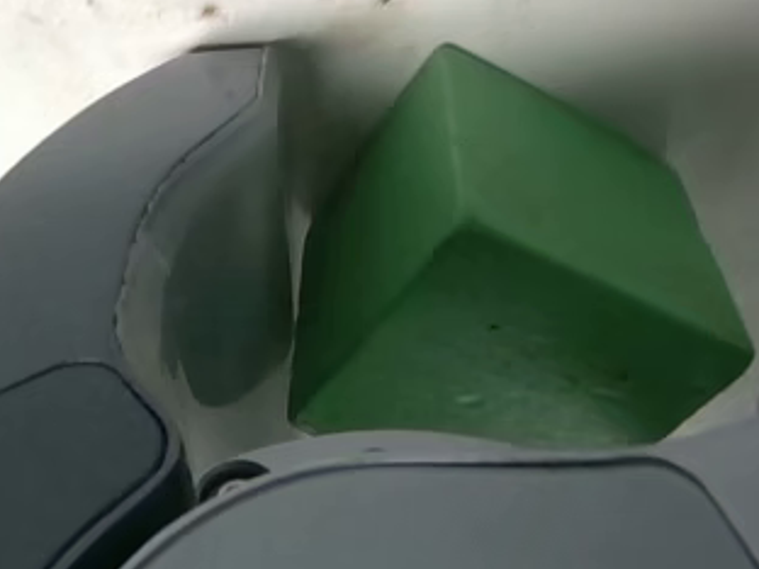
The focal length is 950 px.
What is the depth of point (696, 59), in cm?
13.0
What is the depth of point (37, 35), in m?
0.137
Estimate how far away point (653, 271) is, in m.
0.110
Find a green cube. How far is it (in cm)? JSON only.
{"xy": [512, 278], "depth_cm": 10.4}
